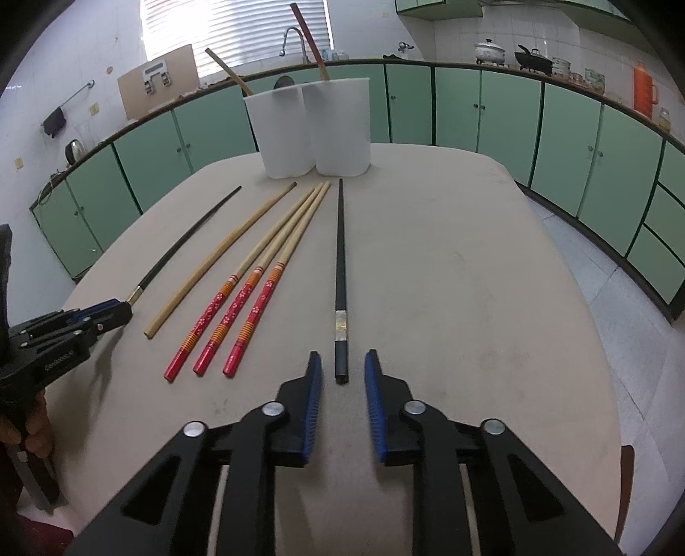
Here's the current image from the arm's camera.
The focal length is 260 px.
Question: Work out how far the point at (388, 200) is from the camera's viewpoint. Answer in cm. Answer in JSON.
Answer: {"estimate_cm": 24.4}

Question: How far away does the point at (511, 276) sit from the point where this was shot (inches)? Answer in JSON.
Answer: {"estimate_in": 6.1}

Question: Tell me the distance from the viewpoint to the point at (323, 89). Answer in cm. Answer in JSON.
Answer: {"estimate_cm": 21.7}

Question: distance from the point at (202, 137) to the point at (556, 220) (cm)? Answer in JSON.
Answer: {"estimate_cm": 208.1}

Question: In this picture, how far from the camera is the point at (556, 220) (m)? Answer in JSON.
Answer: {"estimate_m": 1.051}

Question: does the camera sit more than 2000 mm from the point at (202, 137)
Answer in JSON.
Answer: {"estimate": false}

